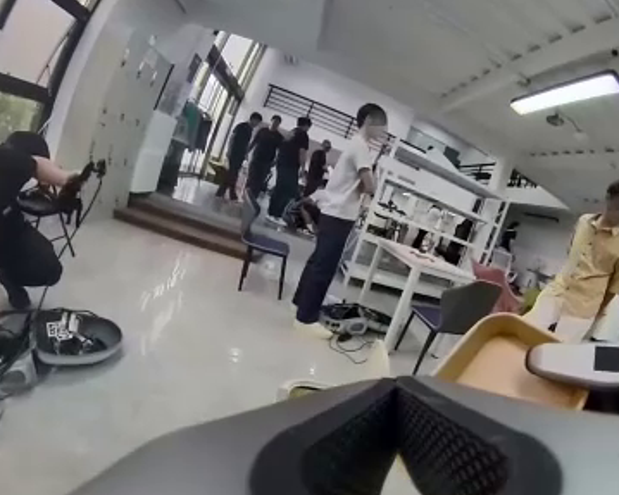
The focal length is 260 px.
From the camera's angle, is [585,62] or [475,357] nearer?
[475,357]

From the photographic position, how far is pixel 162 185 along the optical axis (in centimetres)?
425.0

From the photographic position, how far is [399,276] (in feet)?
11.76

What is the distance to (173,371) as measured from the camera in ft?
3.74

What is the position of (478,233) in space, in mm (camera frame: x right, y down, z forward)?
(2563, -226, 3427)

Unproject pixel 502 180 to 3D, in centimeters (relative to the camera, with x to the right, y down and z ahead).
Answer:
(297.6, -111.1, 329.1)

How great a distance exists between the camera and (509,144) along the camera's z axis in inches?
125.31

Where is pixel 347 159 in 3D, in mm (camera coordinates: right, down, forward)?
(238, -594, 1698)

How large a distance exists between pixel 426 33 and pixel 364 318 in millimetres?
2827

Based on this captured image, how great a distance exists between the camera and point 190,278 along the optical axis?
214.2 cm

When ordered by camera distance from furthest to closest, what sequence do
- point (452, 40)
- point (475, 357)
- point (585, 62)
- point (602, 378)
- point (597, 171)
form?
point (597, 171), point (452, 40), point (585, 62), point (475, 357), point (602, 378)

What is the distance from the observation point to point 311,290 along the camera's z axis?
1.80 meters

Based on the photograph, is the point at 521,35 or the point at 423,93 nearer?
the point at 521,35

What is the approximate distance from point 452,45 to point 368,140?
168.3 centimetres

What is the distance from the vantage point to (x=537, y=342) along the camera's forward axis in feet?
0.53

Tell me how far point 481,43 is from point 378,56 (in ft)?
4.55

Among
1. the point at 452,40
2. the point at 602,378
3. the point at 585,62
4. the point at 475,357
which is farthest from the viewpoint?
the point at 452,40

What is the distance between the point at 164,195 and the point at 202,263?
73.55 inches

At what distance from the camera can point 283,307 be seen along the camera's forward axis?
2114 mm

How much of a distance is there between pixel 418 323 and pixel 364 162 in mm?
1763

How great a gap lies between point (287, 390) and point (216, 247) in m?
2.47

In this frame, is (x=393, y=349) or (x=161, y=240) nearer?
(x=393, y=349)

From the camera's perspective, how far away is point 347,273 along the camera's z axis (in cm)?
306.2
